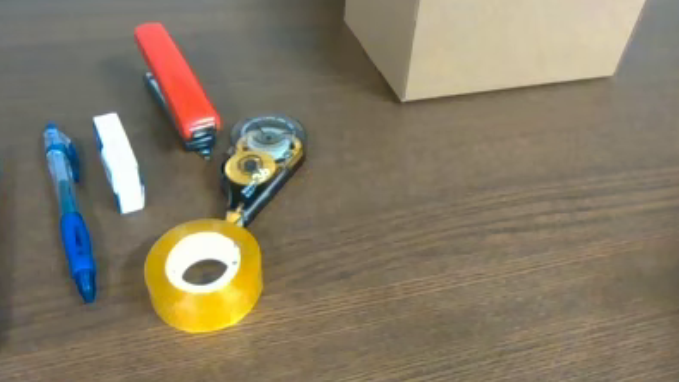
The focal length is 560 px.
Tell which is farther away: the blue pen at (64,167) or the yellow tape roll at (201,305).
the blue pen
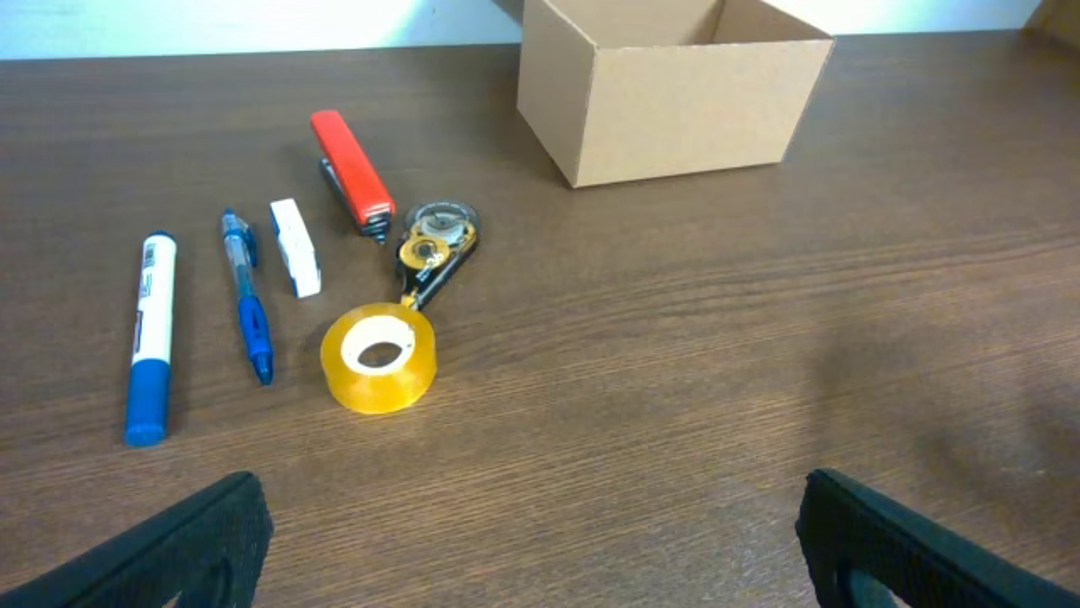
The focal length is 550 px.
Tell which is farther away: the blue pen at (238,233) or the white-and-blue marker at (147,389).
the blue pen
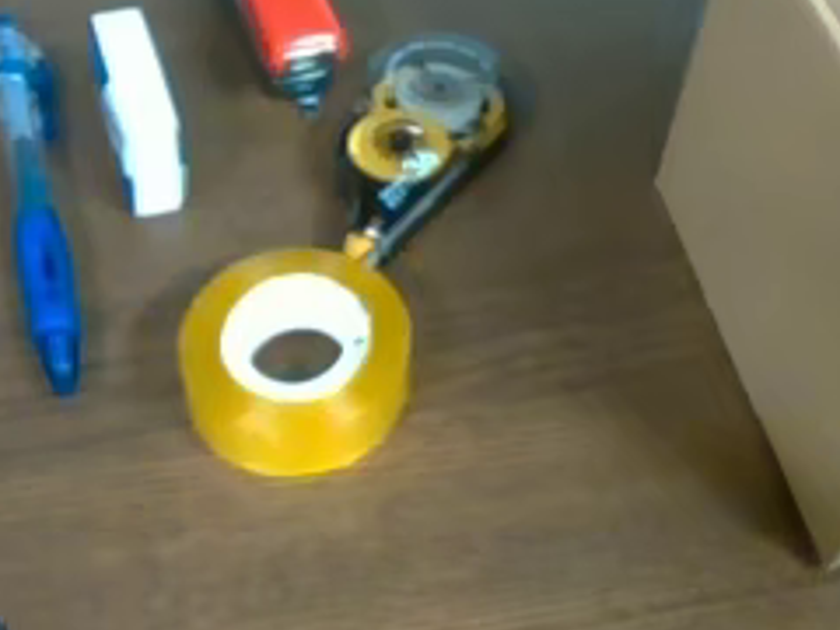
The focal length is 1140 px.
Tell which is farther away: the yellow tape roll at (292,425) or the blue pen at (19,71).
the blue pen
